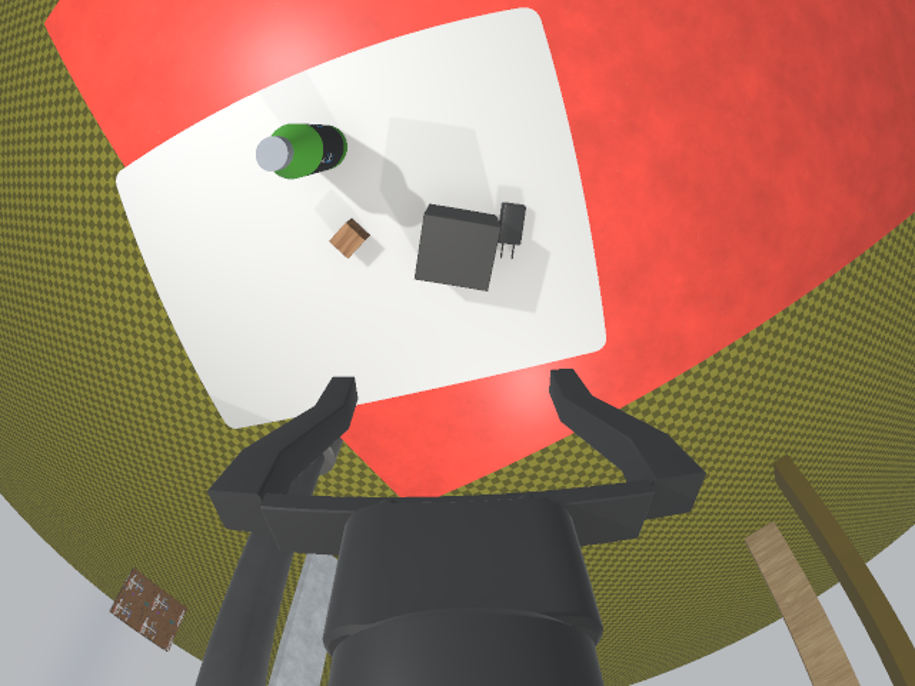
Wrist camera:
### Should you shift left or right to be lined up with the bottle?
Left.

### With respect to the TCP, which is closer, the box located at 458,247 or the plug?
The box.

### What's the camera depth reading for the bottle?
~0.338 m.

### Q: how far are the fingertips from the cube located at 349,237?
~0.342 m.

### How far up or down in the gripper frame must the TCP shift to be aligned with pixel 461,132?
Up by 0.110 m.

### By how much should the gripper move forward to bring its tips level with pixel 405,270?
~0.352 m.

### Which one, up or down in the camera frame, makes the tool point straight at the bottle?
Up.

